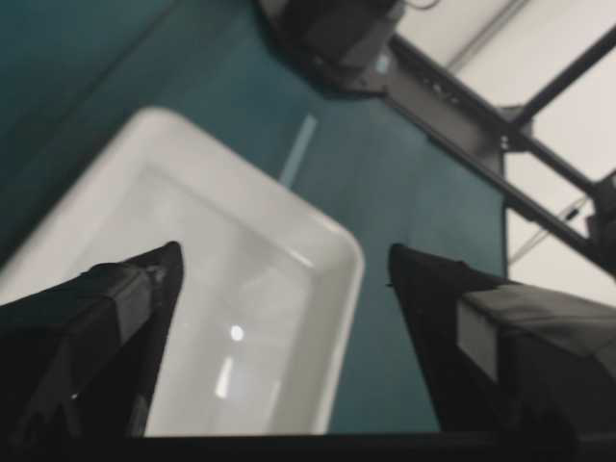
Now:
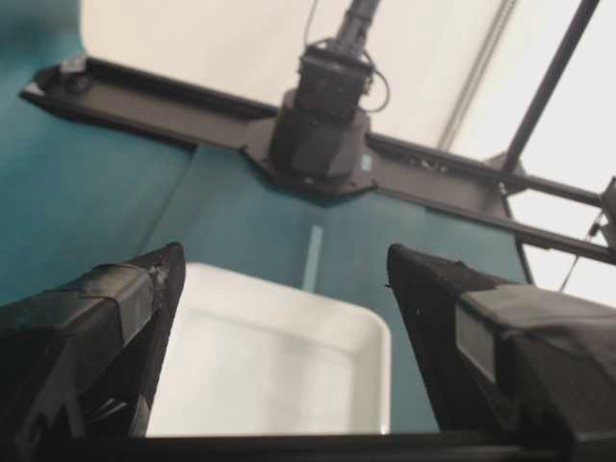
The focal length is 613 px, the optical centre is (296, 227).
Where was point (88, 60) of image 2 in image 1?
out of view
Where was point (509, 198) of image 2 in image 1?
[507, 155]
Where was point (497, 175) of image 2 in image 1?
[504, 127]
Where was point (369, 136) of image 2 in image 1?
[393, 34]
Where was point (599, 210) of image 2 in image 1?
[583, 196]
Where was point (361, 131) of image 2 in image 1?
[393, 26]
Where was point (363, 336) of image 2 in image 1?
[333, 258]
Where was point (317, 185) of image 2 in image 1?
[325, 69]
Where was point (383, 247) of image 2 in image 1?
[374, 164]
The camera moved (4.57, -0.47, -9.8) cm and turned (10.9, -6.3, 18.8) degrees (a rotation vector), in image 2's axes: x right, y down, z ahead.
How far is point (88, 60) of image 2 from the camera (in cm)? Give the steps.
Same point in image 1: out of view, so can't triangulate
Estimated depth ≈ 96.5 cm
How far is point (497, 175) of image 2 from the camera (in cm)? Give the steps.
Same point in image 1: (504, 127)
Lens distortion: small
Without the rotation = (504, 127) rotated by (-10.9, 6.3, -18.8) degrees = (550, 167)
Shift in x = 550 − 497 = 53 px
Pixels from centre = 550 − 296 = 254 px
Depth = (focal length × move right − pixels from centre × move ahead) / shift = (613 × 4.57 − 254 × (-9.8)) / 53 = (2801.41 − (-2489.2)) / 53 = 5290.61 / 53 = 99.8 cm
